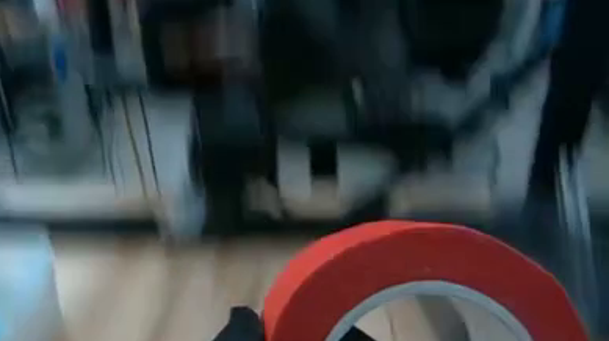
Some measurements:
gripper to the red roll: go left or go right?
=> right
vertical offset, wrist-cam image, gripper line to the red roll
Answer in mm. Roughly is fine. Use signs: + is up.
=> +24
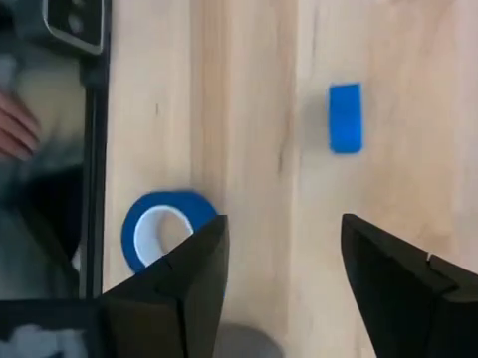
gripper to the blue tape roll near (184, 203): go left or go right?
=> left
